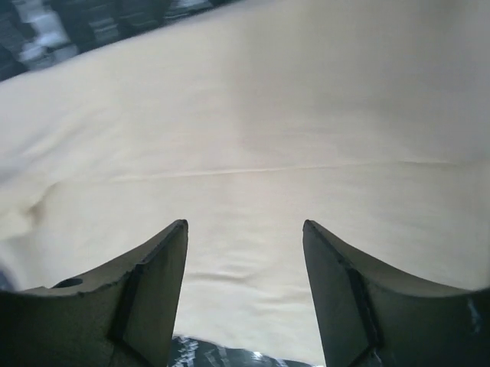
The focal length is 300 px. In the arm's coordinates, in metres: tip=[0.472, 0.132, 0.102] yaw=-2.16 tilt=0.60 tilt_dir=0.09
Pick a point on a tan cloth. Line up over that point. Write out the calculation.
Tan cloth: pixel (247, 120)
Going straight down, the gripper lands at: (291, 168)
Error right in the picture ≈ -0.034 m
Error up in the picture ≈ 0.034 m
Picture right, in the arm's axes = (cos(yaw), sin(yaw)) = (cos(-2.16), sin(-2.16)) = (-0.556, -0.831)
Picture up, in the arm's axes = (-sin(yaw), cos(yaw)) = (0.831, -0.556)
Move = error right · picture right + error up · picture up = -0.034 · (-0.556, -0.831) + 0.034 · (0.831, -0.556) = (0.047, 0.009) m
Goal = tip + move = (0.472, 0.132) + (0.047, 0.009) = (0.519, 0.141) m
Distance to move = √(0.047² + 0.009²) = 0.048 m
Lined up before moving (within 0.02 m)? 0.048 ≥ 0.02, so no
